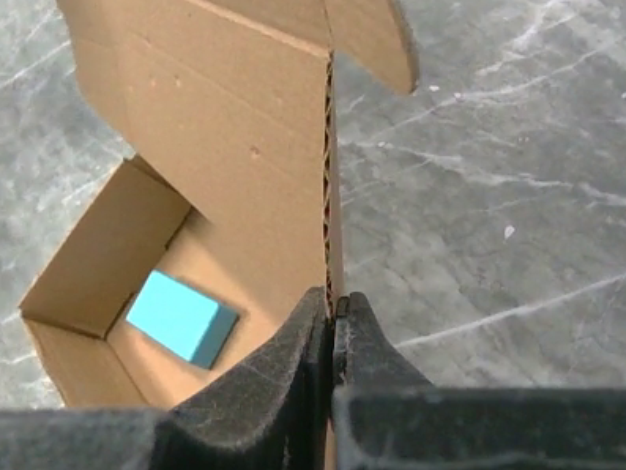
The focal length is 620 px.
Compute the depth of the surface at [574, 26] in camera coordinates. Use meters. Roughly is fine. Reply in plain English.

From the viewpoint of this photo, the surface at [574, 26] is 0.27 meters away.

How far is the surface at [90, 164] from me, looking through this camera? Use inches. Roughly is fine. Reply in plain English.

The distance from the camera to the surface at [90, 164] is 16 inches.

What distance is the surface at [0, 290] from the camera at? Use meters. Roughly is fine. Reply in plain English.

The camera is separated from the surface at [0, 290] by 0.40 meters.

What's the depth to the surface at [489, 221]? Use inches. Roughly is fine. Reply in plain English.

Along the camera's viewing axis, the surface at [489, 221] is 10 inches out.

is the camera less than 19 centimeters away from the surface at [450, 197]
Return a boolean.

false

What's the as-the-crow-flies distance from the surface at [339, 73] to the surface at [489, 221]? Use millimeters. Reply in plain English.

The 3D distance between the surface at [339, 73] and the surface at [489, 221] comes to 121 millimeters.

